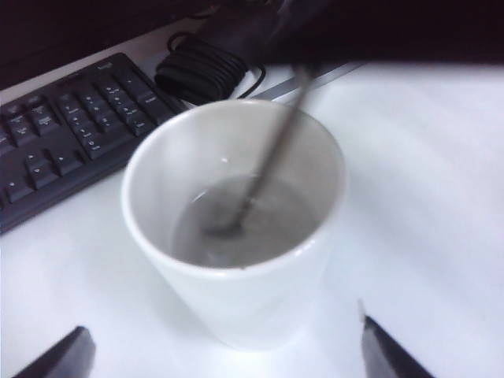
Is the black keyboard @ x=74, y=130 to the left or right of the gripper in the image?
Answer: Left
Compared to the black keyboard @ x=74, y=130, which way vertically is the cup @ x=254, y=306 in the image, down or up?
Answer: Down
If the black keyboard @ x=74, y=130 stays put, which way does the cup @ x=254, y=306 go to reach it, right or left?
Answer: Left
Would getting the cup @ x=254, y=306 to the black keyboard @ x=74, y=130 involve moving it closer to the camera or farther from the camera?
Answer: Farther
